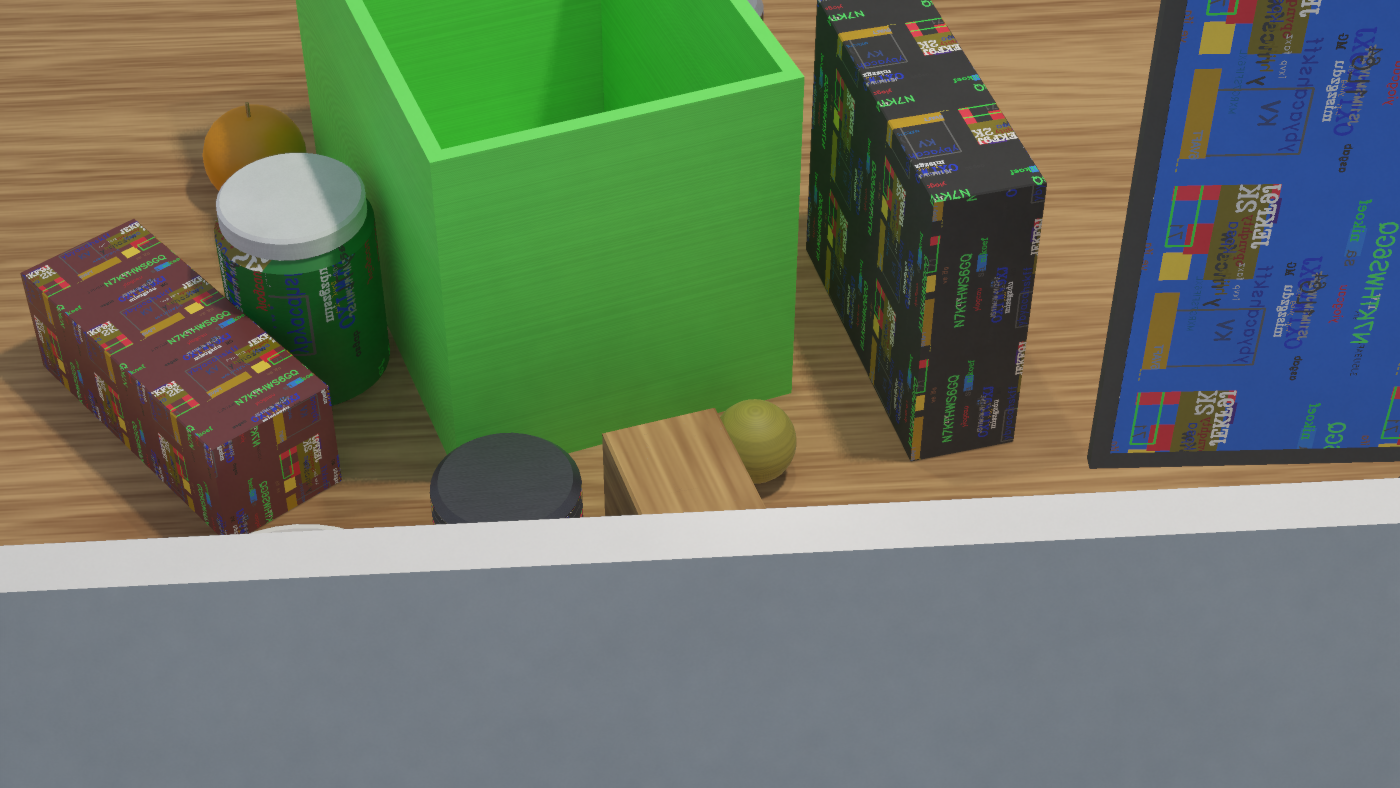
The point at x=1328, y=505 appears at a camera distance of 740 mm.
Of the point at x=1279, y=131 and the jar located at x=307, y=265, nearest the camera position is the point at x=1279, y=131.
From the lens, the box located at x=184, y=378 is about 1239 mm away.
